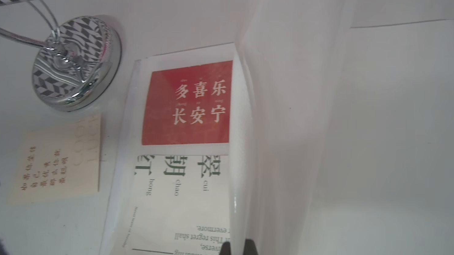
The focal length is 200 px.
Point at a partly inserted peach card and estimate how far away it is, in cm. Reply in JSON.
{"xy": [57, 171], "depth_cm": 28.7}
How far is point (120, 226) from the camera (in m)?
0.240
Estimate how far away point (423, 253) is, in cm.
16.8
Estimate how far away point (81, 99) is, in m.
0.306
